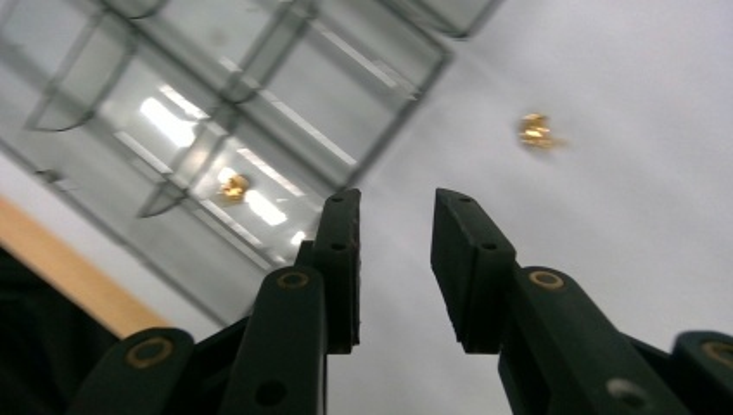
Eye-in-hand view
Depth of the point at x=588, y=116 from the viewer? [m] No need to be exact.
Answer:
Approximately 0.16 meters.
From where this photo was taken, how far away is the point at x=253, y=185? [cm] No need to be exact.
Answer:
Estimated at 17 centimeters.
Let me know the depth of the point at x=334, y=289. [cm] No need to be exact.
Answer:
I'd estimate 7 centimeters.
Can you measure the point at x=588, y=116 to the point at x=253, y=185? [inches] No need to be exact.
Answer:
Best guess: 6 inches.
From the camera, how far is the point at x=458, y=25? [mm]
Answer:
156 millimeters, roughly.
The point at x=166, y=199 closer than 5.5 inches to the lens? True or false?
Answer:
False.
